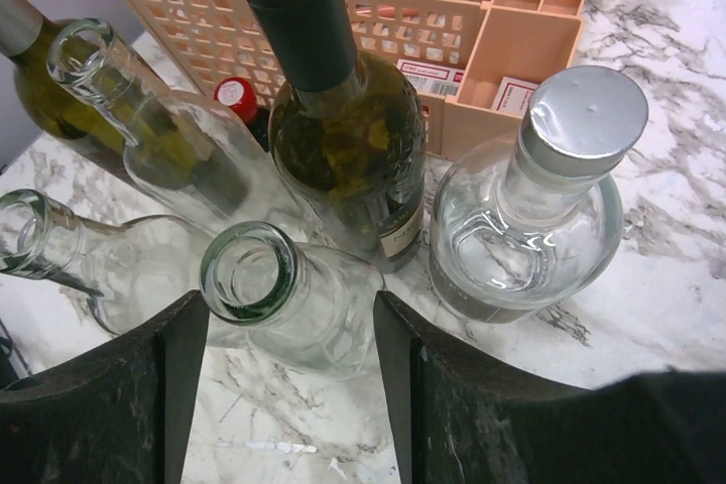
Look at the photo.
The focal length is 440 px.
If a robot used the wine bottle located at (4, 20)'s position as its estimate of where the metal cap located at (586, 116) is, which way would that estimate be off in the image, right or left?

left

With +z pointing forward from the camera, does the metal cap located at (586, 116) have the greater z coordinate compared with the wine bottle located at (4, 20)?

no

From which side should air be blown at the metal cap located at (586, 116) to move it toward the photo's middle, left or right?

right

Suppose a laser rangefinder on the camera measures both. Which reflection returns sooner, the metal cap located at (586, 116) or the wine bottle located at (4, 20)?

the metal cap

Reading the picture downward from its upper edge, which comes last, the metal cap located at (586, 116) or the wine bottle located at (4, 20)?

the metal cap

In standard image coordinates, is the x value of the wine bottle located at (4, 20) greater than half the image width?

no

